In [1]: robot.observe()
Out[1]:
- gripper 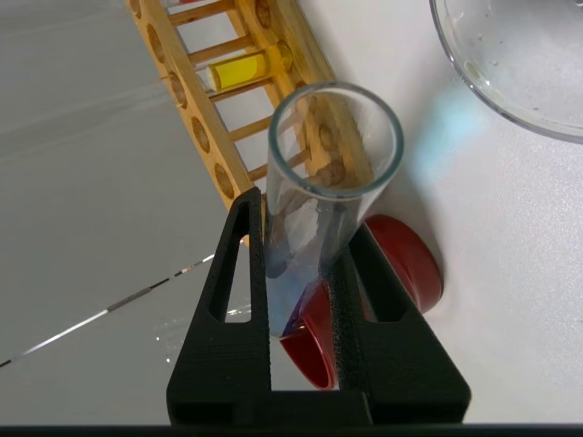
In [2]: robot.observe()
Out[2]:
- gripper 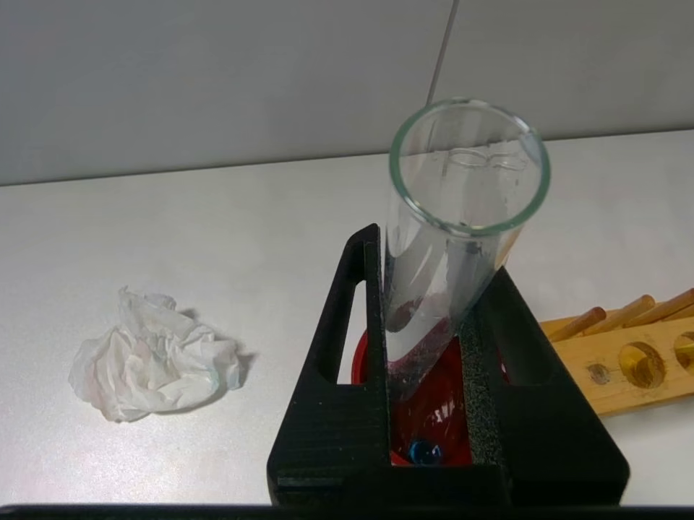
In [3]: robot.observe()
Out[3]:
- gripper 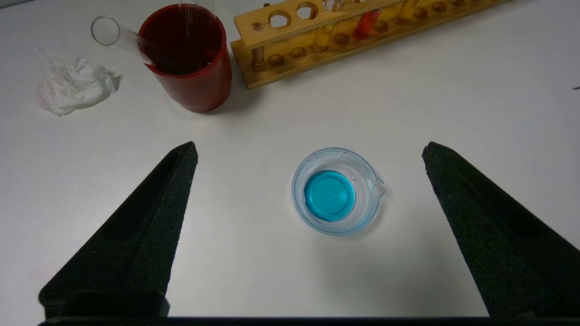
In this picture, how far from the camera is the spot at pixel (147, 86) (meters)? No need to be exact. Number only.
0.36

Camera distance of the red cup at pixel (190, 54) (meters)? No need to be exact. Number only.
0.33

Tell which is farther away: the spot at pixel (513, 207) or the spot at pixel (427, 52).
spot at pixel (427, 52)

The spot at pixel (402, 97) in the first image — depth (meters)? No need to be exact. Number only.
0.20

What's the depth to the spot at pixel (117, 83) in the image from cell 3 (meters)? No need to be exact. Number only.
0.36

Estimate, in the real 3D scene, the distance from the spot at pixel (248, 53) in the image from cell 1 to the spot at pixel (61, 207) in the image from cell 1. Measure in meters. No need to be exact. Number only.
0.26

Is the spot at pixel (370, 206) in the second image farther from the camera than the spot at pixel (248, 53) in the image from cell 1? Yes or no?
yes

